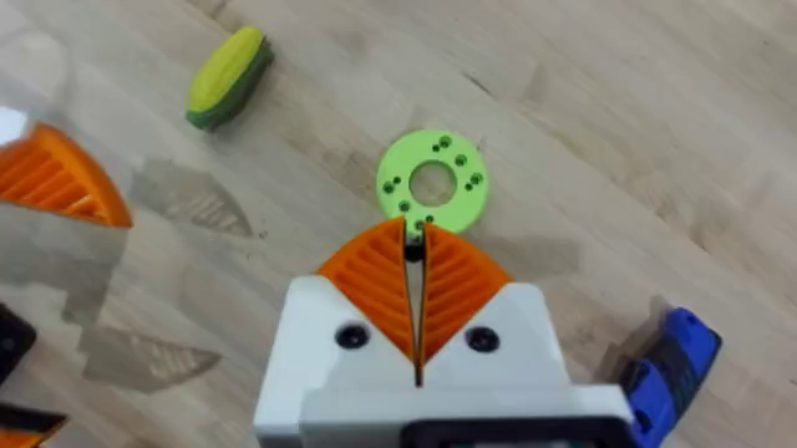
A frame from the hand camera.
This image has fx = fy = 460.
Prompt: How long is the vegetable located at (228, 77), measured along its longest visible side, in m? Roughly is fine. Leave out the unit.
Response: 0.09

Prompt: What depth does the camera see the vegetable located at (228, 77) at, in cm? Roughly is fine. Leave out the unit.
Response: 35

